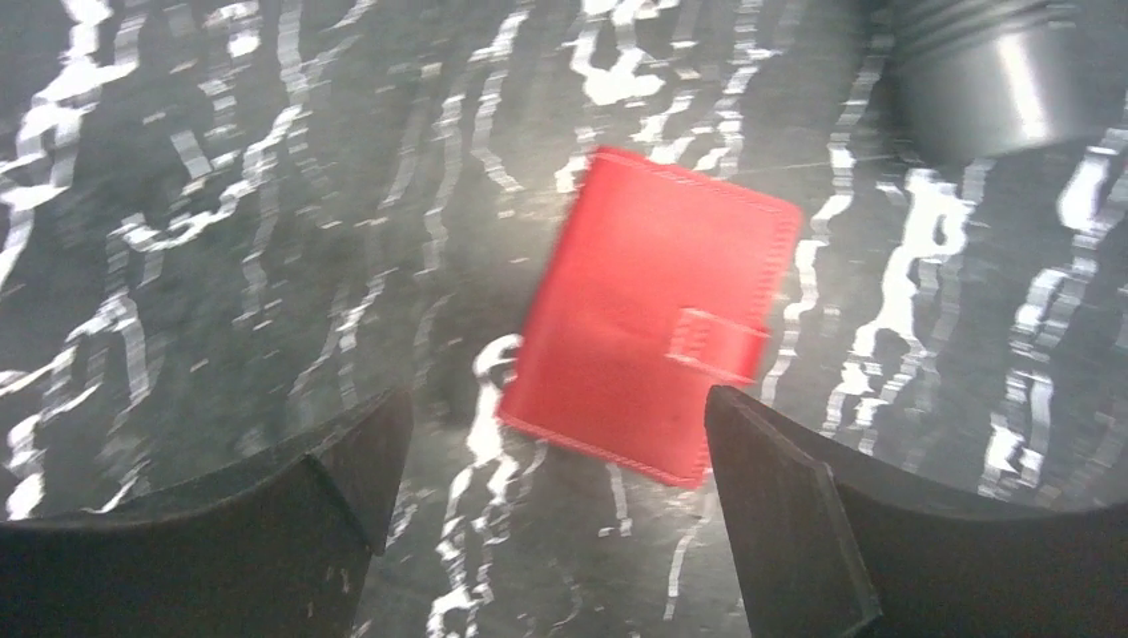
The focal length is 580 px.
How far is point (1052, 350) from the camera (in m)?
0.220
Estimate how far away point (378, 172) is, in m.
0.213
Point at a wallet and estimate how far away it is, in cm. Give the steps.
Pixel: (644, 332)
Endpoints: (600, 458), (700, 175)
Size in the image = sqrt((700 - 600)^2 + (458 - 175)^2) = 300 px
Actual size ≈ 10.6 cm
Depth = focal length * actual size / size in the image = 580 * 10.6 / 300 = 20.5 cm
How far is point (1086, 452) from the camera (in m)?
0.223
